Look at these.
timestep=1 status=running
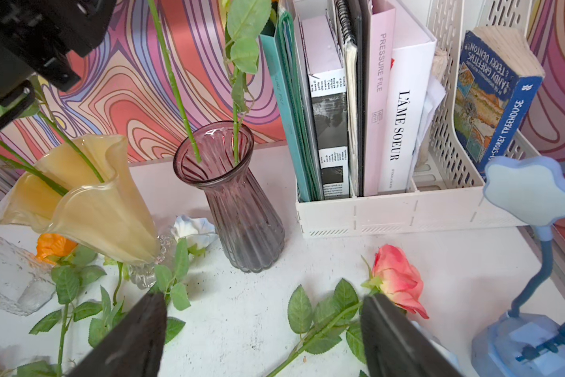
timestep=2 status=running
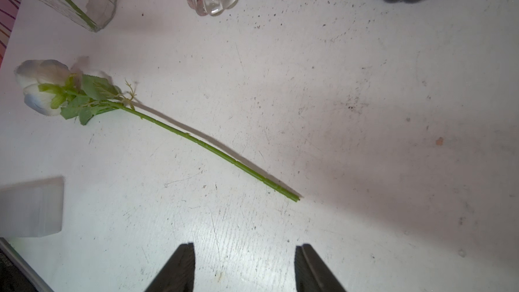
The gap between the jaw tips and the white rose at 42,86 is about 38 cm.
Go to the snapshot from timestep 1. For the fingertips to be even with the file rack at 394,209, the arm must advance 25 cm.
